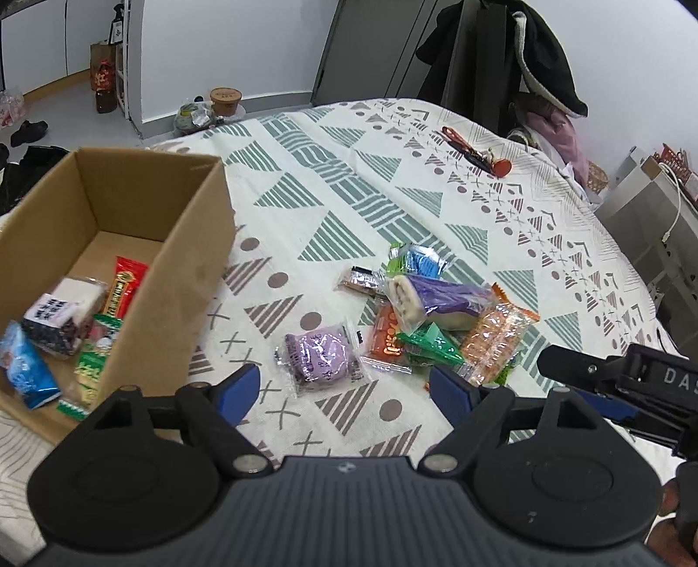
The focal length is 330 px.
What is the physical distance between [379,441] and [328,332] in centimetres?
8.5

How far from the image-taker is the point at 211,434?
0.224 ft

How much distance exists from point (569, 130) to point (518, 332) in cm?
72.7

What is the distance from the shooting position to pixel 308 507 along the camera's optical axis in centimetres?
4.8

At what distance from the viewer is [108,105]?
1.073 metres

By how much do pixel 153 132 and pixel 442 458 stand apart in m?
1.455

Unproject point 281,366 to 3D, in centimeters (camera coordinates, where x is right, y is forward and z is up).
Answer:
(-4.6, 22.6, -5.4)

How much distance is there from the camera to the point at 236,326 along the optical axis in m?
0.237

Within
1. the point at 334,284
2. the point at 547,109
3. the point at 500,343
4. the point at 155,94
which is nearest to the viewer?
the point at 500,343

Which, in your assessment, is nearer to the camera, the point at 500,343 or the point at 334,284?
the point at 500,343

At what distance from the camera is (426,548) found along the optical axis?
38 millimetres

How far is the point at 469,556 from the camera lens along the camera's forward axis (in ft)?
0.114

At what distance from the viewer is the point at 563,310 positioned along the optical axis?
338mm

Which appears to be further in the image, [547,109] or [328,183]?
[547,109]

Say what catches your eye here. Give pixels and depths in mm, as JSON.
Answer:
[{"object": "cardboard box", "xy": [192, 257], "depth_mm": 176}, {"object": "purple roll cake", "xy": [440, 301], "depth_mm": 240}, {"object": "purple round snack", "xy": [320, 351], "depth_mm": 218}, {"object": "orange packet", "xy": [386, 338], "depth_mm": 243}]

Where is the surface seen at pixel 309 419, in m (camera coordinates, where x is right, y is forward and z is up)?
(-0.024, 0.206, -0.086)

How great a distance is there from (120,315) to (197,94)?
131.0cm

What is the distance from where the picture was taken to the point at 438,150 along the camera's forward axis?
503mm
